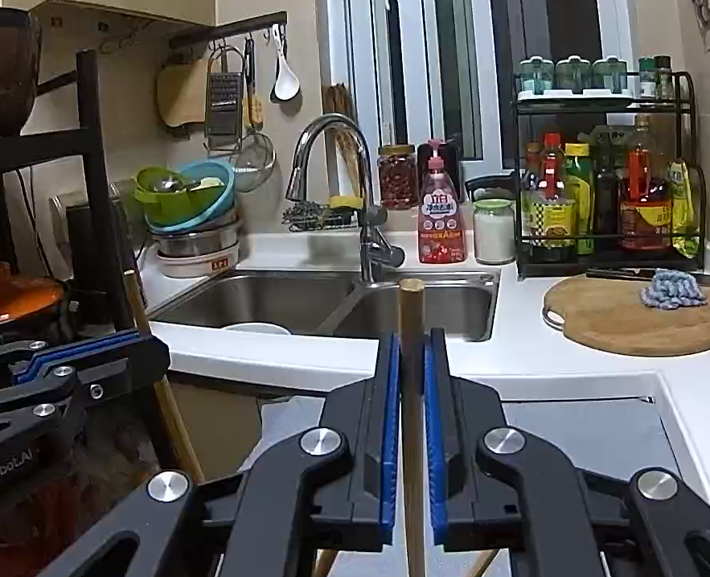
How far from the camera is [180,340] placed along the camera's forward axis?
0.84 metres

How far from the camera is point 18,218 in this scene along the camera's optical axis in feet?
2.79

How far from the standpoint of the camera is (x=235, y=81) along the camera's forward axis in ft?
3.96

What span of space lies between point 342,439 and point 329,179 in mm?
1179

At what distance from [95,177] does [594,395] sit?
79.2 cm

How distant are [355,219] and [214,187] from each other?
354 mm

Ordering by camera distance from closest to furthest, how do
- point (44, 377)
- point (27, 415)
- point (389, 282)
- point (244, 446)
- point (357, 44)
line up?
1. point (27, 415)
2. point (44, 377)
3. point (244, 446)
4. point (389, 282)
5. point (357, 44)

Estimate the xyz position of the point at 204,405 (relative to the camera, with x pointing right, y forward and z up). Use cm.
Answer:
(-26.3, 81.8, -20.6)

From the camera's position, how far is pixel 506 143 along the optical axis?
3.737ft

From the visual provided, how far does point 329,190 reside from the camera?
1.22 meters

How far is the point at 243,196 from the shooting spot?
130.1 cm

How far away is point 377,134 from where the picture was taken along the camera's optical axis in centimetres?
128.0

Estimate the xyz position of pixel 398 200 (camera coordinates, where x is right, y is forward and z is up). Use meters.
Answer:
(0.104, 1.180, 0.212)

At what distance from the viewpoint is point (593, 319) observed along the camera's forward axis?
69.0 cm

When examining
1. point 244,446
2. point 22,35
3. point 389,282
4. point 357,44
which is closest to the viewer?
point 22,35

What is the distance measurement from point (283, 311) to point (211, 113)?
1.872 feet

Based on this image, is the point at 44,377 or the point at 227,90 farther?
the point at 227,90

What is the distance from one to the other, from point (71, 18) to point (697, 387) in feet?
4.72

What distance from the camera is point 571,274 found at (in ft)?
3.06

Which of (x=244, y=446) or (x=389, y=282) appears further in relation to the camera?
(x=389, y=282)

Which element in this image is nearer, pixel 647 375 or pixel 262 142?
pixel 647 375

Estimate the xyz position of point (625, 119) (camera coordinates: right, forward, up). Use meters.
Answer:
(0.603, 0.935, 0.368)

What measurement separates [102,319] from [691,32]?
1.35 meters
